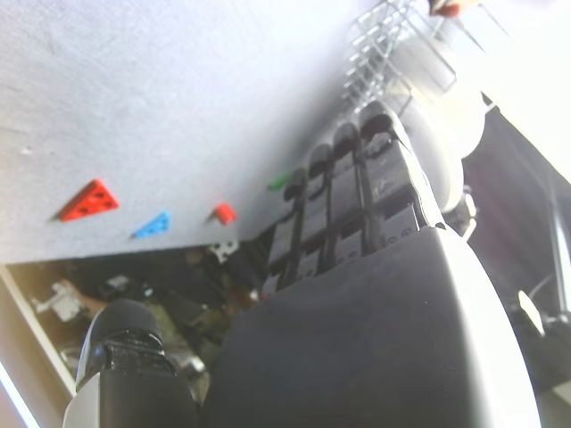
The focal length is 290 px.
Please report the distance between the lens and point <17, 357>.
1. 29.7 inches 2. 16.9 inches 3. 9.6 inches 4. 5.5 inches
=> 2.
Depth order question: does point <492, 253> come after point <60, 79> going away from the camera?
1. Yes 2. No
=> 1.
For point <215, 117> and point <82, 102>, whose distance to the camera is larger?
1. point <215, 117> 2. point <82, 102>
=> 1.
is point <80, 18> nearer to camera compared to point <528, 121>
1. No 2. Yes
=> 2.
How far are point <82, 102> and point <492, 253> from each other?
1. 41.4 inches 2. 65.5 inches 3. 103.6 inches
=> 1.
